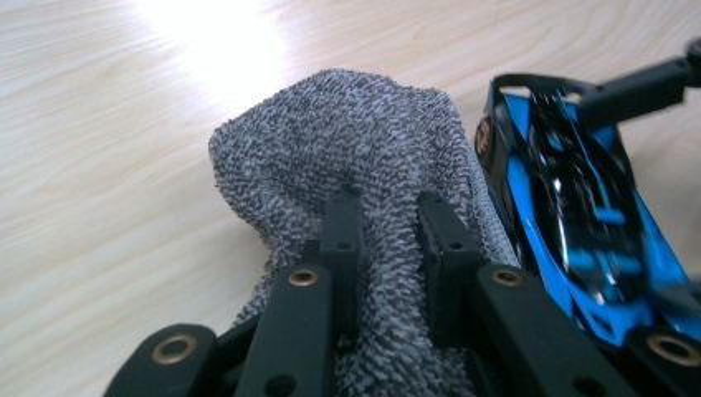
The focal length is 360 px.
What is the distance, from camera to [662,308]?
0.12m

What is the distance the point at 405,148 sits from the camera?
89mm

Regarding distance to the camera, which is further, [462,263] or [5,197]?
[5,197]

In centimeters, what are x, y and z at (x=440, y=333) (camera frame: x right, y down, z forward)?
(1.8, 2.7, 7.1)

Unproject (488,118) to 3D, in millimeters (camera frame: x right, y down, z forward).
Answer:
(71, -42, 185)

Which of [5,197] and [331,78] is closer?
[331,78]

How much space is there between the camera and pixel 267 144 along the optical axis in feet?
0.31

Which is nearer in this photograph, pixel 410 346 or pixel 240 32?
pixel 410 346

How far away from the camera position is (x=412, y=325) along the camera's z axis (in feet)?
0.23

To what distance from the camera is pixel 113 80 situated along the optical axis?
0.20 m

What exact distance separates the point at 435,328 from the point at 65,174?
0.590ft

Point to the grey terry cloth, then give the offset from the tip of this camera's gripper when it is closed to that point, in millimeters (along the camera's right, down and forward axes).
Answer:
(348, 157), offset (-10, -18, -23)

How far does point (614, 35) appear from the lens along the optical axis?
0.935 ft

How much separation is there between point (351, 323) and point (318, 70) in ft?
0.61

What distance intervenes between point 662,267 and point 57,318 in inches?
9.10

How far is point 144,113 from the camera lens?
0.625 ft

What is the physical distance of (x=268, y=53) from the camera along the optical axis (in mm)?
229
